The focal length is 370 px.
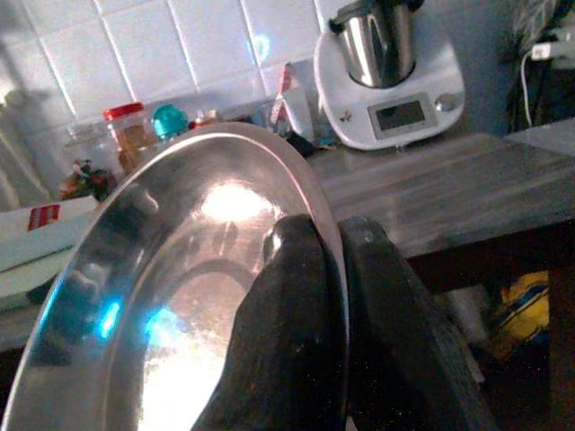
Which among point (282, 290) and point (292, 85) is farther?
point (292, 85)

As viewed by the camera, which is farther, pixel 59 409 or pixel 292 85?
pixel 292 85

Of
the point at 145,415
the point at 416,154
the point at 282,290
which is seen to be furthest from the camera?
the point at 416,154

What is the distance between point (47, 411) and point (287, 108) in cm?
88.3

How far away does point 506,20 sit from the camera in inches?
34.61

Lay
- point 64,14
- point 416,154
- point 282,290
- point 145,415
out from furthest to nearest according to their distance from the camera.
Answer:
point 64,14
point 416,154
point 145,415
point 282,290

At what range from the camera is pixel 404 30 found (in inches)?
29.48

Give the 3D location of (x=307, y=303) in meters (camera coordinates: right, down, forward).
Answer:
(0.003, 0.016, 0.063)

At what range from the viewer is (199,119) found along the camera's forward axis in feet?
3.15

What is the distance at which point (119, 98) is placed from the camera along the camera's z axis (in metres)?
1.04

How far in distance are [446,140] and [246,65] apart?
1.891 ft

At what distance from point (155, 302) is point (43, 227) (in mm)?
592

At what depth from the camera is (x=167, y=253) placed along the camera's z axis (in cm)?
18.8

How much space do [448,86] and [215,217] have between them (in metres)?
0.72

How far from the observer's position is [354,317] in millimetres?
69

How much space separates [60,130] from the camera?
1.07 meters

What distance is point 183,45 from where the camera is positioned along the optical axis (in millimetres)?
986

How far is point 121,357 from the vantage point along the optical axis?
178 millimetres

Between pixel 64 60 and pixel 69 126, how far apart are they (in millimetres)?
179

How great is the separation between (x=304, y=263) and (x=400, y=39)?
0.80m

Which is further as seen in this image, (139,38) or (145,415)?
(139,38)

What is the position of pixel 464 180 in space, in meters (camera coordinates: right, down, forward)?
(0.239, -0.041, 0.498)

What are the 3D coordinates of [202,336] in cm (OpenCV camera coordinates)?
(-3.7, 5.4, 15.6)
